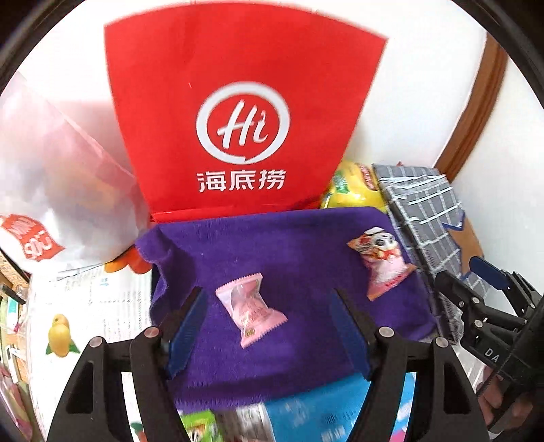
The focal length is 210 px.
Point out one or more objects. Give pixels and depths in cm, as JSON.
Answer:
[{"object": "purple cloth", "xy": [299, 245], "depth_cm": 28.1}]

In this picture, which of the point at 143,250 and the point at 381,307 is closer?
the point at 143,250

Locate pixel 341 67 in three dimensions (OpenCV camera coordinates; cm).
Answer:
(6.1, -14.2, 12.5)

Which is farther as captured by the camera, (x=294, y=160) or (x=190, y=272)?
(x=190, y=272)

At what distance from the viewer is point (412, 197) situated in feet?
1.080

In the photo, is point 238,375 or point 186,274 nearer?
point 238,375

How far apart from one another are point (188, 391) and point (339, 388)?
14.1 centimetres

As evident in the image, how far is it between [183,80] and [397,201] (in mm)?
321

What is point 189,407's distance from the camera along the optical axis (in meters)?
0.128

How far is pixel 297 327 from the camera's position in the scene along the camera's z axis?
0.716 ft

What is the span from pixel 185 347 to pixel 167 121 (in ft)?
0.549

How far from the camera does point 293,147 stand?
194 millimetres

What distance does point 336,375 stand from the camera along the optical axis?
15.9 cm

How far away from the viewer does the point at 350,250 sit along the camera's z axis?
28.5cm

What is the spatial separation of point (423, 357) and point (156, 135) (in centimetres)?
23.2

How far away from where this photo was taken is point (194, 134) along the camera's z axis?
0.532ft

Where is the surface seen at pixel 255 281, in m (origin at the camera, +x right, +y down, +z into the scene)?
(-0.014, 0.048, 0.218)

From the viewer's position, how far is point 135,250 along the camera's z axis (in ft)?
0.808
